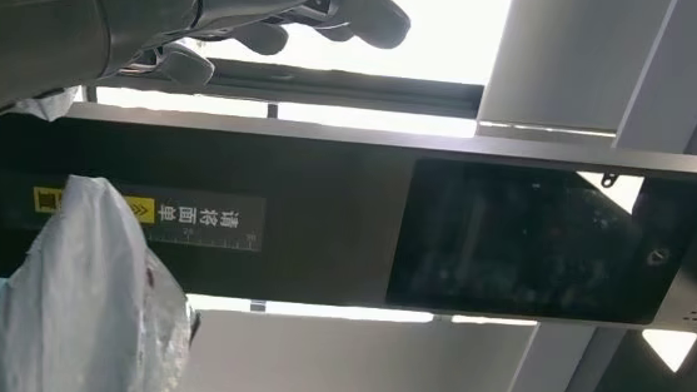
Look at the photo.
> Okay, and how long is the dark screen? Tell me briefly.
Best guess, 233 millimetres.
> Could you estimate how far the dark screen is from the camera? Tell me briefly.
Looks like 429 millimetres.
